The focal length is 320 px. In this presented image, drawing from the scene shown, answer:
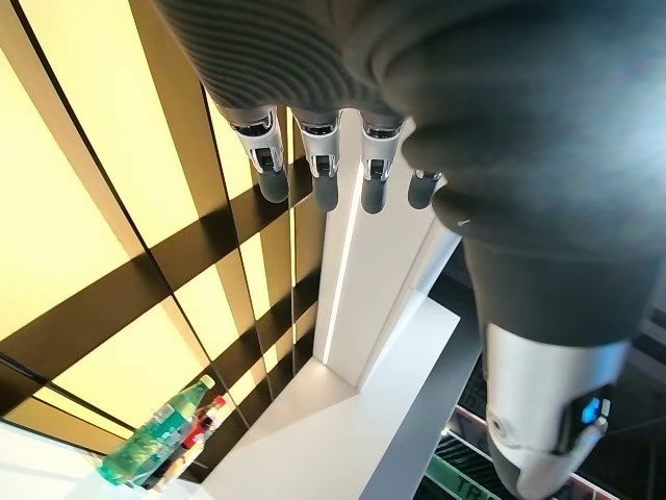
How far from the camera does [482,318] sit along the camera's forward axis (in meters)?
0.069

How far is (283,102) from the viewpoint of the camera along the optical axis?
0.233ft

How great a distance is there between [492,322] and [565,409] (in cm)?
2.4

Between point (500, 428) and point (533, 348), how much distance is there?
29mm

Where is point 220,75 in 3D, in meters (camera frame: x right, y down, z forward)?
(-0.024, -0.038, 0.065)

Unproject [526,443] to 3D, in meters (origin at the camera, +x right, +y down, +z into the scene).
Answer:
(0.045, 0.042, 0.078)

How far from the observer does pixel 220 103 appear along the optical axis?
2.96 inches

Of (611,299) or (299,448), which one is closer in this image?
(611,299)

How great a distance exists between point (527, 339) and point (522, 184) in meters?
0.032

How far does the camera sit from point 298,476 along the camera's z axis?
1.243 m

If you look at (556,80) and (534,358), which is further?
(534,358)

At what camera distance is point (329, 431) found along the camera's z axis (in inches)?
53.13

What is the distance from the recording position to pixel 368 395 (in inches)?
56.81

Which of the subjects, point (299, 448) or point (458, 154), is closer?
point (458, 154)

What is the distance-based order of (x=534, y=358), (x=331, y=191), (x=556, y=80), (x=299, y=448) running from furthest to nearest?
1. (x=299, y=448)
2. (x=331, y=191)
3. (x=534, y=358)
4. (x=556, y=80)

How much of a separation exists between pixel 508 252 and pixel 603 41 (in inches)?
1.18

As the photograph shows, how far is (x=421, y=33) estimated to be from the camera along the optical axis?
0.041 m

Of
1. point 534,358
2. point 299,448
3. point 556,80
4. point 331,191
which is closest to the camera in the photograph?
point 556,80

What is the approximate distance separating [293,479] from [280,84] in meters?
1.445

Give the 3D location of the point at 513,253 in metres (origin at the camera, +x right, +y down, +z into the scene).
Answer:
(0.030, -0.002, 0.055)

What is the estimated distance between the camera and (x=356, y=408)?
1410mm

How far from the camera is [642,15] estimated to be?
0.113 feet

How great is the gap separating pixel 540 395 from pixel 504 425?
15 millimetres
